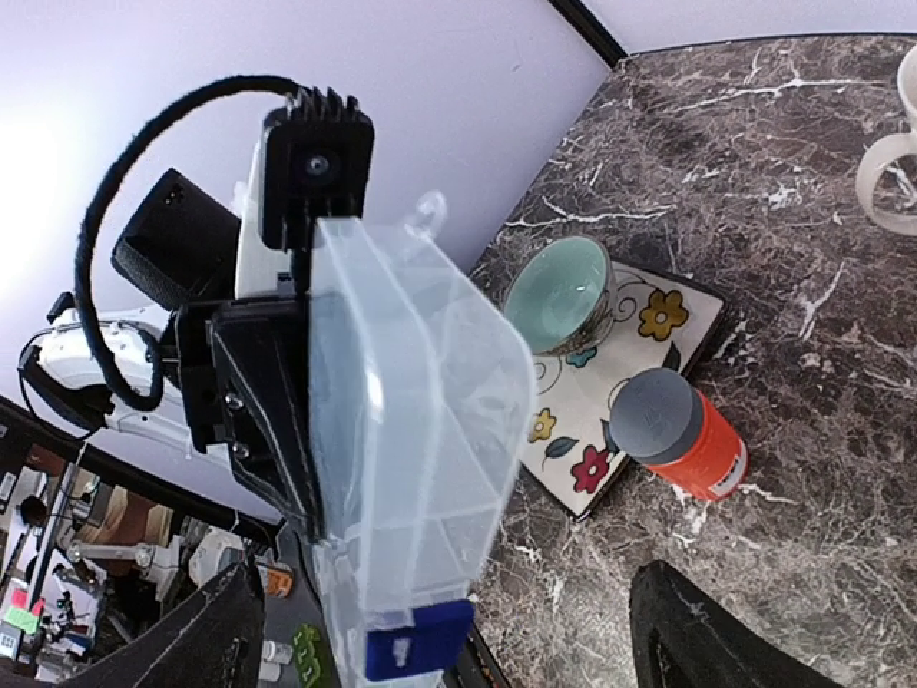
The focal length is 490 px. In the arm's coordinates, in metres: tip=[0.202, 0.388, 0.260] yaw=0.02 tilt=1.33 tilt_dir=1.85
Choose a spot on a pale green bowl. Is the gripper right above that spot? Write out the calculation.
Pale green bowl: pixel (559, 304)
Going straight down, the gripper lands at: (753, 636)
Offset right in the image ≈ -0.065 m
Offset up in the image ≈ 0.313 m
Image right, in the arm's axes = (cos(yaw), sin(yaw)) = (cos(0.02), sin(0.02)) = (1.000, 0.020)
Image up, in the arm's axes = (-sin(yaw), cos(yaw)) = (-0.020, 1.000)
Move = offset right × image right + offset up × image up = -0.065 × (1.000, 0.020) + 0.313 × (-0.020, 1.000) = (-0.071, 0.312) m
New position = tip + move = (0.202, 0.388) + (-0.071, 0.312) = (0.131, 0.700) m
Length of the move = √((-0.071)² + 0.312²) = 0.320 m
Lined up (within 0.02 m)? 0.320 ≥ 0.02, so no
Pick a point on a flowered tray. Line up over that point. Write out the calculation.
Flowered tray: pixel (666, 316)
Going straight down, the gripper lands at: (753, 636)
Offset right in the image ≈ 0.017 m, ignoring height (the point only appears left of the landing spot because of the viewpoint)
Offset up in the image ≈ 0.256 m
Image right, in the arm's axes = (cos(yaw), sin(yaw)) = (cos(0.02), sin(0.02)) = (1.000, 0.020)
Image up, in the arm's axes = (-sin(yaw), cos(yaw)) = (-0.020, 1.000)
Move = offset right × image right + offset up × image up = 0.017 × (1.000, 0.020) + 0.256 × (-0.020, 1.000) = (0.012, 0.256) m
New position = tip + move = (0.202, 0.388) + (0.012, 0.256) = (0.214, 0.644) m
Length of the move = √(0.012² + 0.256²) = 0.256 m
Already lined up (within 0.02 m)? 0.256 ≥ 0.02, so no
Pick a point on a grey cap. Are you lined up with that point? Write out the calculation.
Grey cap: pixel (656, 409)
Going straight down, the gripper lands at: (753, 636)
Offset right in the image ≈ 0.009 m, ignoring height (the point only appears left of the landing spot because of the viewpoint)
Offset up in the image ≈ 0.116 m
Image right, in the arm's axes = (cos(yaw), sin(yaw)) = (cos(0.02), sin(0.02)) = (1.000, 0.020)
Image up, in the arm's axes = (-sin(yaw), cos(yaw)) = (-0.020, 1.000)
Move = offset right × image right + offset up × image up = 0.009 × (1.000, 0.020) + 0.116 × (-0.020, 1.000) = (0.007, 0.116) m
New position = tip + move = (0.202, 0.388) + (0.007, 0.116) = (0.209, 0.504) m
Length of the move = √(0.007² + 0.116²) = 0.116 m
Lined up (within 0.02 m)? 0.116 ≥ 0.02, so no
